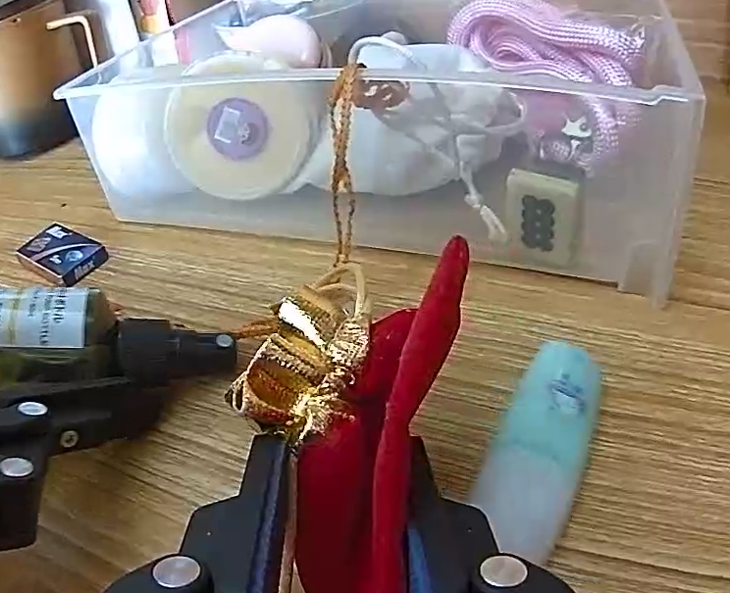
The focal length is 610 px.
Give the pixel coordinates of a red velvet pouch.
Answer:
(401, 363)

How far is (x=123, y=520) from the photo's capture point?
15.1 cm

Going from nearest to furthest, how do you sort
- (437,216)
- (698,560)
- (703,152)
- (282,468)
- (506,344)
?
1. (282,468)
2. (698,560)
3. (506,344)
4. (437,216)
5. (703,152)

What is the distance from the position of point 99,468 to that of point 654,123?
0.19 metres

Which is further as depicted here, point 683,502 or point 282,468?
point 683,502

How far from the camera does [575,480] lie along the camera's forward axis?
139 millimetres

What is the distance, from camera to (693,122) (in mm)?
150

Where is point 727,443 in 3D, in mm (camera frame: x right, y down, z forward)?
(105, 41, 148)

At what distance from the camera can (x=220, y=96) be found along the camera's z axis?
0.687 feet

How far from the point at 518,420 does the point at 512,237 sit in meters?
0.08

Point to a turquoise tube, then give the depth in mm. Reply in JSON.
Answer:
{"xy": [547, 431], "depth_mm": 144}

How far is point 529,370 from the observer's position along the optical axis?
16.8 centimetres

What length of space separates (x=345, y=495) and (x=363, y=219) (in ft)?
0.45

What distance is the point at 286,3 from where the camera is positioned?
33.7 cm

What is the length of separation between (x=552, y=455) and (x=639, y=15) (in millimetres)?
240

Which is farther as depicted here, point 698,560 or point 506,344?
point 506,344

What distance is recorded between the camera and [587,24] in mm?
229

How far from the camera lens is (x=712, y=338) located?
18.0cm

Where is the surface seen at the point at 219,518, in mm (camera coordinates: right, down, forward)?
(-22, 34, 88)
